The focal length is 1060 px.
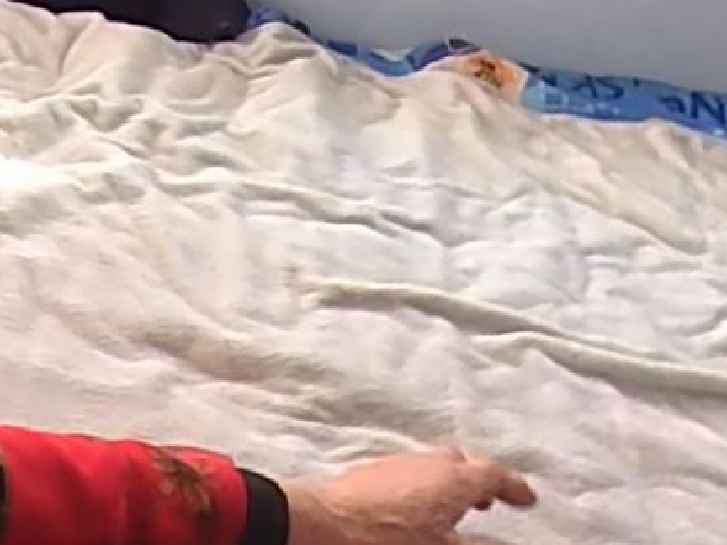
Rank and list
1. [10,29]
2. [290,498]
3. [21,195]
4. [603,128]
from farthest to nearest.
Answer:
[603,128]
[10,29]
[21,195]
[290,498]

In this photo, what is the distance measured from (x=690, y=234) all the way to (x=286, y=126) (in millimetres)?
437

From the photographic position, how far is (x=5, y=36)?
117.0 cm

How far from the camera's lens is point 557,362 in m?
0.949

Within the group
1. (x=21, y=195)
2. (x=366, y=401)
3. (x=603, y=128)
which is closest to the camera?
(x=366, y=401)

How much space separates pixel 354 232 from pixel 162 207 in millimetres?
187

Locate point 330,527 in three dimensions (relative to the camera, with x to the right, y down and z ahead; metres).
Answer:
(-0.014, 0.109, 0.454)

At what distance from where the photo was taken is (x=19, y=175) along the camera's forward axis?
0.992 meters

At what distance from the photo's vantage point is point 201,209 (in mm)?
1019

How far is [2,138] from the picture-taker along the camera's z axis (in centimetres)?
102.5

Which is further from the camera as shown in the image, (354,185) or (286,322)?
(354,185)

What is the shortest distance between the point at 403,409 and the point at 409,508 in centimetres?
36.7

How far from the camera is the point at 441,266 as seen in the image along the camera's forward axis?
3.378 feet

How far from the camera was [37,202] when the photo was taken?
3.138 ft

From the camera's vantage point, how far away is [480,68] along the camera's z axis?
133.5 centimetres

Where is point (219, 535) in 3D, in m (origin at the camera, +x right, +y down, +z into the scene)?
(-0.056, 0.103, 0.409)

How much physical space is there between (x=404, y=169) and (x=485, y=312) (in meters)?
0.229

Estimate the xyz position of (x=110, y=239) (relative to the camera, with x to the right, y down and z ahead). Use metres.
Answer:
(-0.232, -0.030, 0.953)

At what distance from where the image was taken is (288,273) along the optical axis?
0.964m

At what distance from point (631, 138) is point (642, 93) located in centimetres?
12.6

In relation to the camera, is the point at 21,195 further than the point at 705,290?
No

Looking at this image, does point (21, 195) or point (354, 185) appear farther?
point (354, 185)

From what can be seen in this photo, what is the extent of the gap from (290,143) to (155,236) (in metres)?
0.223
